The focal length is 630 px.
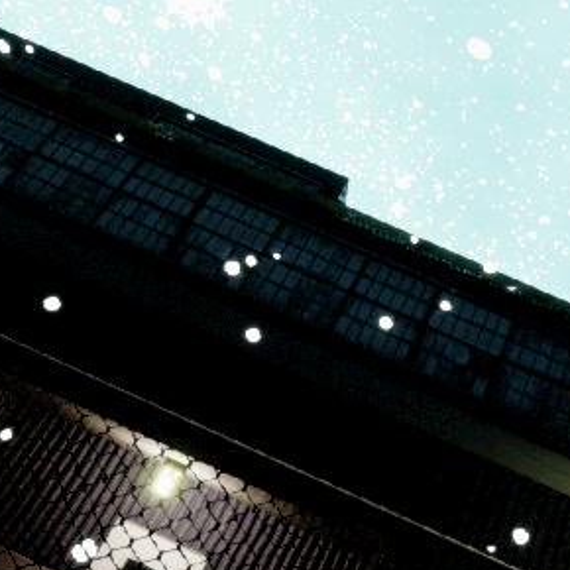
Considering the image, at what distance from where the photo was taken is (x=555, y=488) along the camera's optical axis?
7763mm

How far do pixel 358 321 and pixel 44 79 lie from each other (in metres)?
6.33

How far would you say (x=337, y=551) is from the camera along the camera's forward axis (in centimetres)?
946

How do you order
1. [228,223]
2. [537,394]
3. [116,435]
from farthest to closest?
[228,223] → [116,435] → [537,394]

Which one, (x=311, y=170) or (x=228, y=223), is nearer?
(x=228, y=223)

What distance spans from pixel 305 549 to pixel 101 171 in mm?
6584

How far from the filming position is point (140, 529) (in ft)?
32.4

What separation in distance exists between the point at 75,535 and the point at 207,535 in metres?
1.87

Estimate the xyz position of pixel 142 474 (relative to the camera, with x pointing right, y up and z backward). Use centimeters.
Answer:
(-208, -296, -1020)

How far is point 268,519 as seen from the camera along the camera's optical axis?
9752mm

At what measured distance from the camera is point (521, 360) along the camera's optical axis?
8.77 meters

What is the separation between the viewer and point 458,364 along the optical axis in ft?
28.8

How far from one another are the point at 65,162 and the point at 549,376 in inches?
317

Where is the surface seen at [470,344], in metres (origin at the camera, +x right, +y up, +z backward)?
(2.77, -0.90, -8.93)

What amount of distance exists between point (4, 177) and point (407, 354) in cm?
659

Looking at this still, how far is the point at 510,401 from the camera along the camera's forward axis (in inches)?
334

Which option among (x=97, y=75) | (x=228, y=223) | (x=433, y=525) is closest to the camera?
(x=433, y=525)

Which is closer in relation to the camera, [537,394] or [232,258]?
[537,394]

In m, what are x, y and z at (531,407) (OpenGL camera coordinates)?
(3.54, -1.77, -8.43)

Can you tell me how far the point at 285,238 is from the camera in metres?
9.88

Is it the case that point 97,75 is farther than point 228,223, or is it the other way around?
point 97,75

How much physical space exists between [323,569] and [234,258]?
15.9 ft

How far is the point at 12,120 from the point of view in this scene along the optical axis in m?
11.1
